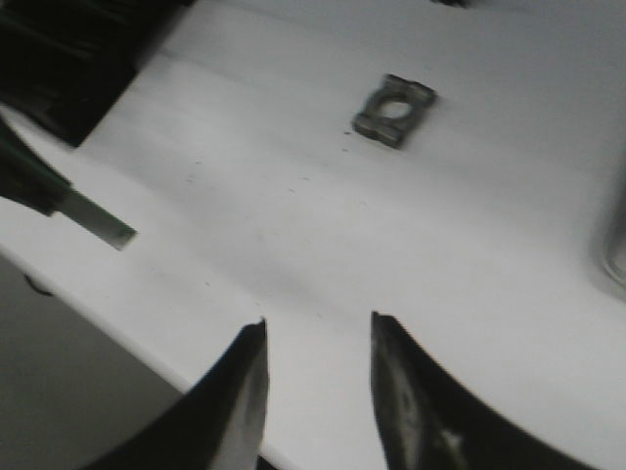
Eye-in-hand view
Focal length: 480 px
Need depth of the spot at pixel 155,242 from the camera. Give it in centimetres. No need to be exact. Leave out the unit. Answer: 36
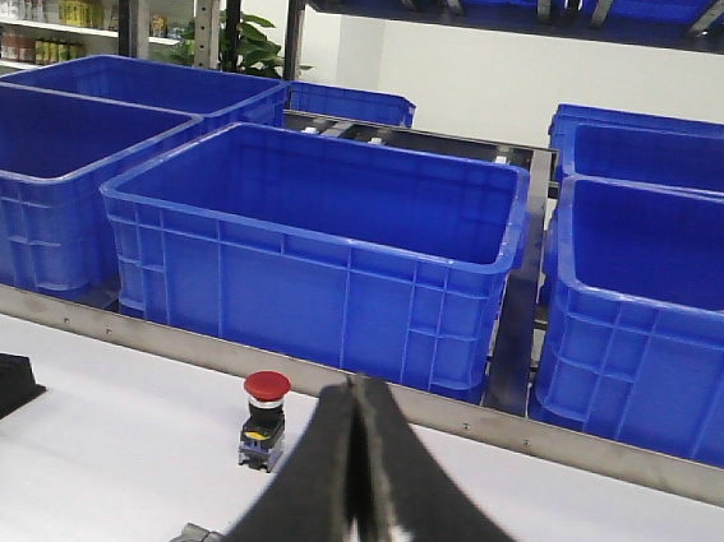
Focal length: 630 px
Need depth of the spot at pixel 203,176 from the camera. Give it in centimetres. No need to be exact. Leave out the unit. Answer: 84
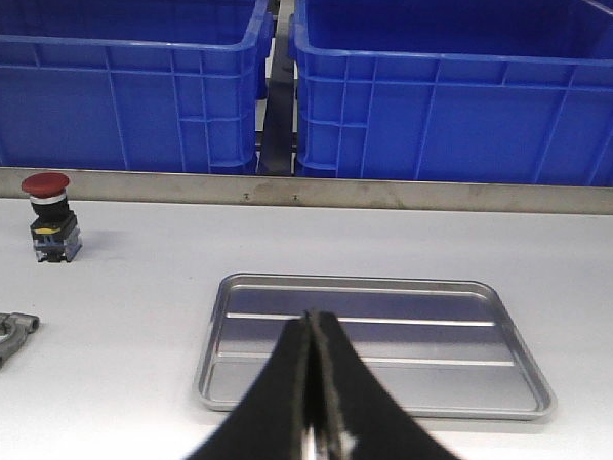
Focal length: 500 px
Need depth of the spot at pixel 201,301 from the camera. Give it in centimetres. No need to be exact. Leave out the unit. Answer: 43
